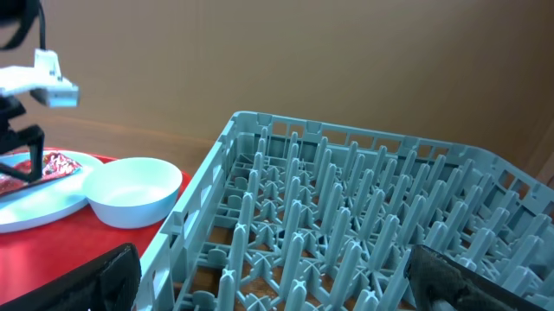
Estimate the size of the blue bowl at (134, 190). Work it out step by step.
Actual span ≈ 10.7 cm
Opposite edges: (83, 193), (177, 193)
Span in pixels = 177 - 83 = 94 px
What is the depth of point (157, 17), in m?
0.549
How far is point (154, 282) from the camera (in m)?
0.216
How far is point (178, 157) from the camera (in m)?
0.539
